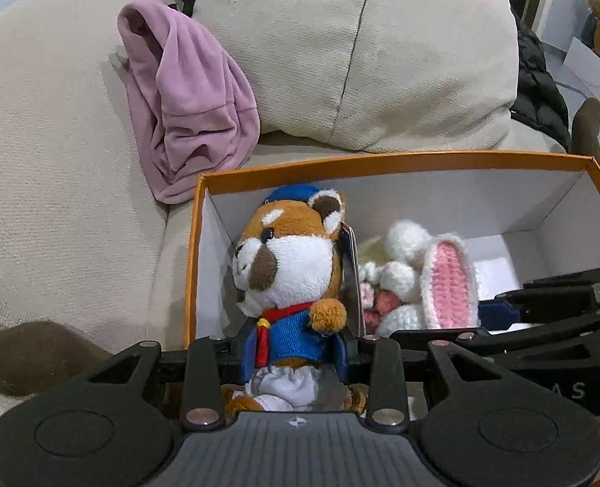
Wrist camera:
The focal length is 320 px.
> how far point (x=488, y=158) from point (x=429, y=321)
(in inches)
4.4 in
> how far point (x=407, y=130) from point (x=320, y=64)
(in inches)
4.4 in
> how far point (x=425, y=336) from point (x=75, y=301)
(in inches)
9.1 in
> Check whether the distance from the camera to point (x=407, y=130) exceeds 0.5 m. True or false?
false
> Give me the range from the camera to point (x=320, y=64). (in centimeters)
27.5 cm
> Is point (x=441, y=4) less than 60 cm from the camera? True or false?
true
